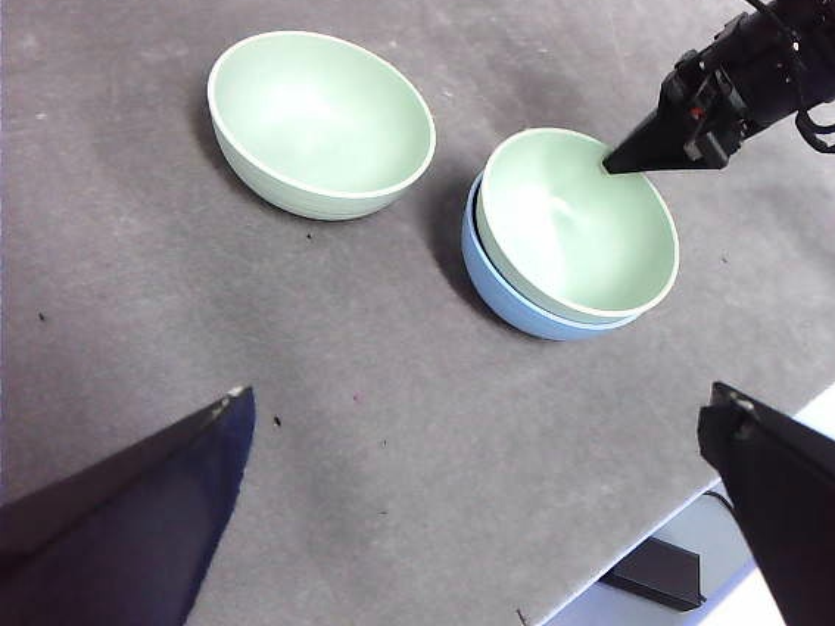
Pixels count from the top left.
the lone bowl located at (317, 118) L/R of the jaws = Left.
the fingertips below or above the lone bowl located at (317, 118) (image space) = Below.
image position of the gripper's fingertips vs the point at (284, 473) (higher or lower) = Higher.
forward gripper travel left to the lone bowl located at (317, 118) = 35.5 centimeters.
